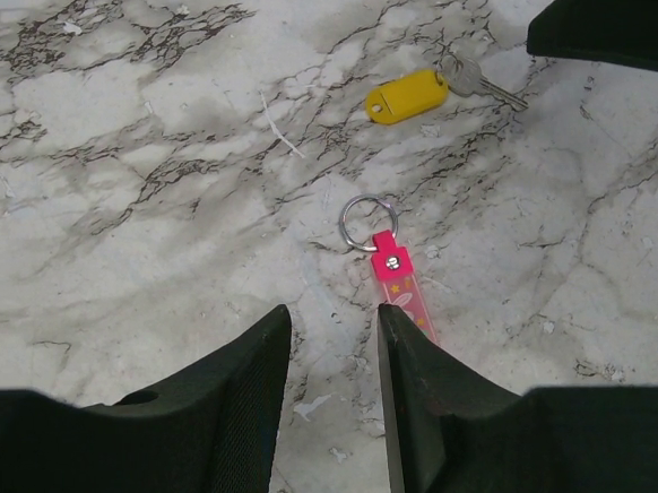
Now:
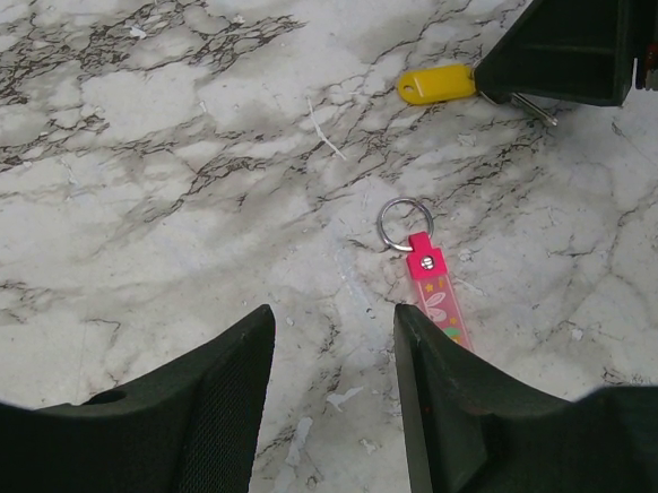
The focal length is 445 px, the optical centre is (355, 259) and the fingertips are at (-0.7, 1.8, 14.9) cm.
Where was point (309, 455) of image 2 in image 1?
[277, 468]
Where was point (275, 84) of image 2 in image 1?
[225, 79]
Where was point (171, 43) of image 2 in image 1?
[110, 39]
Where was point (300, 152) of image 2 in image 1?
[255, 151]
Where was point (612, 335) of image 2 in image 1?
[583, 326]
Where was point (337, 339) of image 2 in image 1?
[302, 347]
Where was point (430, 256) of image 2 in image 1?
[395, 255]
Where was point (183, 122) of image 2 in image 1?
[128, 125]
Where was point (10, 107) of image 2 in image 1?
out of view
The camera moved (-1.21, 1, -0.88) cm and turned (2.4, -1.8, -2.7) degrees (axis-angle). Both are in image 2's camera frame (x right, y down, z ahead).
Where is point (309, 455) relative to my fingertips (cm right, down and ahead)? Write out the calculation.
In image 1: (277, 468)
Lens distortion: small
With the camera's turn undone = (277, 468) rotated by (-2.4, 1.8, 2.7) degrees = (280, 486)
Parallax in y = 486 - 455 = 31 px
Pixels from centre = 486 - 259 = 227 px
Depth = (focal length * move down - pixels from centre * move ahead) / parallax = (445 * 1 - 227 * (-0.88)) / 31 = (445 - (-199.76)) / 31 = 644.76 / 31 = 20.8 cm
Right of the camera = (x - centre x) * depth / focal length = (309 - 355) * 20.8 / 445 = -2.2 cm
Down from the camera = (y - centre y) * depth / focal length = (455 - 259) * 20.8 / 445 = 9.2 cm
Offset = (right, down, depth) - fingertips = (-2.2, 9.2, 20.8) - (-0.7, 1.8, 14.9) = (-1.5, 7.4, 5.9) cm
Would the fingertips close on that exact spot? no
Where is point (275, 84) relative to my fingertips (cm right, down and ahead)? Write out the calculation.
In image 1: (225, 79)
Lens distortion: small
With the camera's turn undone = (225, 79) rotated by (-2.4, 1.8, 2.7) degrees = (250, 96)
Parallax in x = 250 - 275 = -25 px
Pixels from centre = 250 - 355 = -105 px
Depth = (focal length * move right - pixels from centre * move ahead) / parallax = (445 * (-1.21) - (-105) * (-0.88)) / (-25) = (-538.45 - 92.4) / (-25) = -630.85 / (-25) = 25.2 cm
Right of the camera = (x - centre x) * depth / focal length = (275 - 355) * 25.2 / 445 = -4.5 cm
Down from the camera = (y - centre y) * depth / focal length = (84 - 259) * 25.2 / 445 = -9.9 cm
Offset = (right, down, depth) - fingertips = (-4.5, -9.9, 25.2) - (-0.7, 1.8, 14.9) = (-3.8, -11.7, 10.3) cm
Would the fingertips close on that exact spot? no
